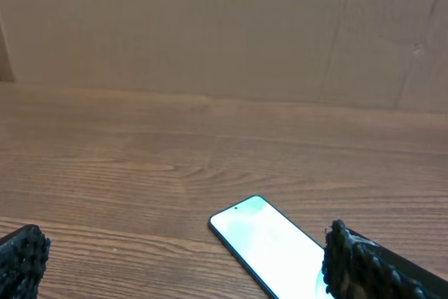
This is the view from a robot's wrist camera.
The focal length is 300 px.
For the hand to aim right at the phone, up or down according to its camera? Down
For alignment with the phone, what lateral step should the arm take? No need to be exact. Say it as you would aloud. Right by eighty-five millimetres
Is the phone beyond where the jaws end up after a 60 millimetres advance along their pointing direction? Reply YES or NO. YES
